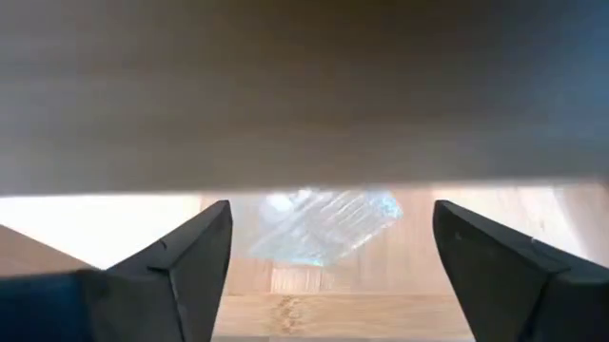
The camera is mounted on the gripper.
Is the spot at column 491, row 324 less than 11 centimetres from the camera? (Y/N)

Y

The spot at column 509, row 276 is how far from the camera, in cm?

about 6.9 centimetres

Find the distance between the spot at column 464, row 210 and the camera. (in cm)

about 9.3 centimetres

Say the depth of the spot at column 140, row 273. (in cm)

about 6.4 centimetres

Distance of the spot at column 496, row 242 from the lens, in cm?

about 7.3 centimetres

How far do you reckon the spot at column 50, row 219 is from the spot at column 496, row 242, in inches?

about 9.6 inches

